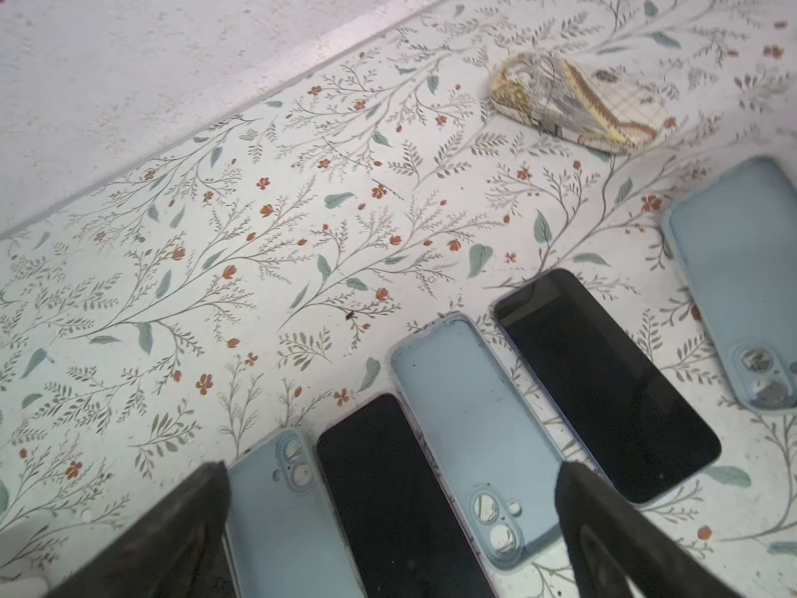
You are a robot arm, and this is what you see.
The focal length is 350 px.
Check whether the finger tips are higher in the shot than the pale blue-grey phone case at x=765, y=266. No.
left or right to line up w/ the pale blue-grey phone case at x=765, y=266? Right.
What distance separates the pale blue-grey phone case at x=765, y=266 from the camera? 25.0 centimetres.
